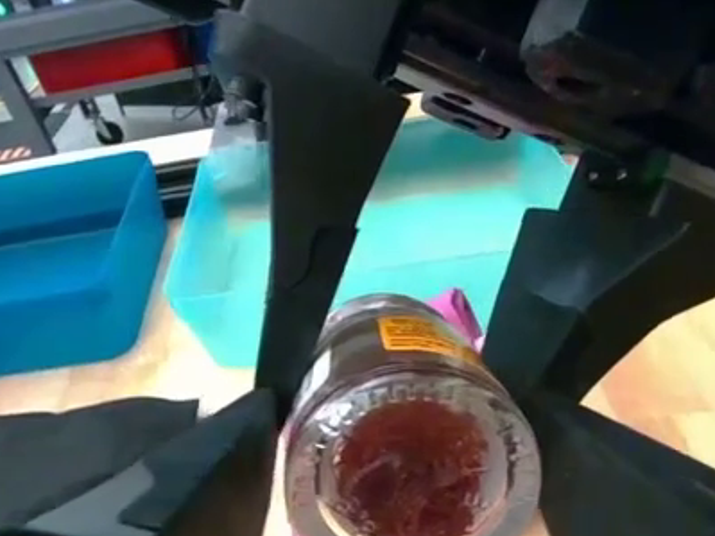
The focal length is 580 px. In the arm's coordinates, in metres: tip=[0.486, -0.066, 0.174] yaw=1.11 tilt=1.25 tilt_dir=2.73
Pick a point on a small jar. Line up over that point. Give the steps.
Small jar: at (411, 486)
Going straight down, the gripper lands at: (400, 422)
Gap right in the image ~ 0.001 m
Gap up in the image ~ -0.020 m
Image right, in the arm's axes = (cos(yaw), sin(yaw)) = (cos(1.11), sin(1.11)) = (0.445, 0.896)
Image up, in the arm's axes = (-sin(yaw), cos(yaw)) = (-0.896, 0.445)
Move = gap right * image right + gap up * image up = 0.001 * (0.445, 0.896) + (-0.020) * (-0.896, 0.445) = (0.018, -0.008) m
Goal = tip + move = (0.486, -0.066) + (0.018, -0.008) = (0.504, -0.074) m
Length of the move = sqrt(0.018**2 + (-0.008)**2) = 0.01970 m
Lined up before moving (within 0.02 m)? 0.01970 < 0.02, so yes
